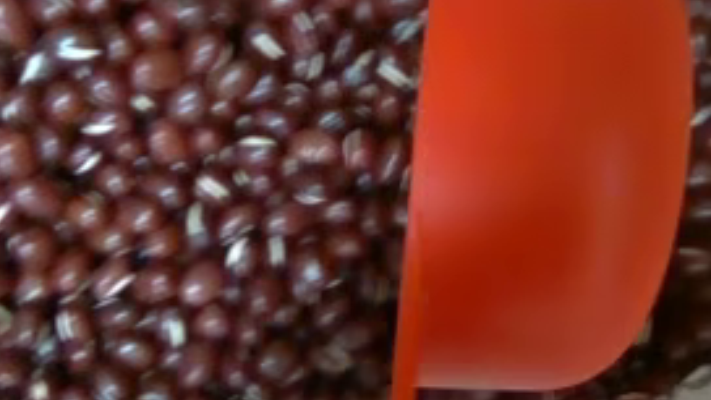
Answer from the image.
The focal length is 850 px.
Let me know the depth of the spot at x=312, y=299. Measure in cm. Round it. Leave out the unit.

13

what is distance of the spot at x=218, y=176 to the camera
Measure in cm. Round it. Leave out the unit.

13

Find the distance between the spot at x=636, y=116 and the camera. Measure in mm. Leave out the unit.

96

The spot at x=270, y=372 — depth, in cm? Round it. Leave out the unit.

13

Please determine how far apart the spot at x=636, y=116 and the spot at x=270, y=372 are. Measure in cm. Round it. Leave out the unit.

7

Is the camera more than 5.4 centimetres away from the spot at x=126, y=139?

Yes.

